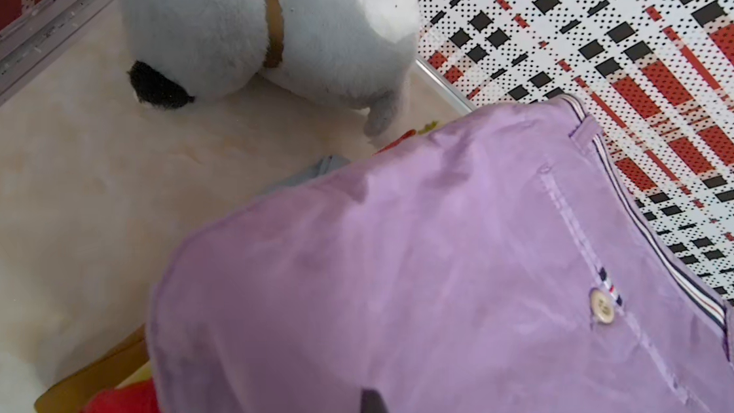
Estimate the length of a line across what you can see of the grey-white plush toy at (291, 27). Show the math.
Physical size ~ 22.5 cm
Edge pixels: (125, 34), (419, 23)
Size in pixels = sqrt((419 - 125)**2 + (34 - 23)**2) = 294 px
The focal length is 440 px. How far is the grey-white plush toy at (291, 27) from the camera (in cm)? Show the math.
Distance from the camera = focal length * physical size / size in pixels = 440 * 22.5 / 294 = 33.7 cm
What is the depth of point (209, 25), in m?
0.303
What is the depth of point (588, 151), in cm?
25.9
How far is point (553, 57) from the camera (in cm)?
53.8
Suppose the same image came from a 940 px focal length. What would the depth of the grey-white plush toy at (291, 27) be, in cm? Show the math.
Distance from the camera = focal length * physical size / size in pixels = 940 * 22.5 / 294 = 71.9 cm
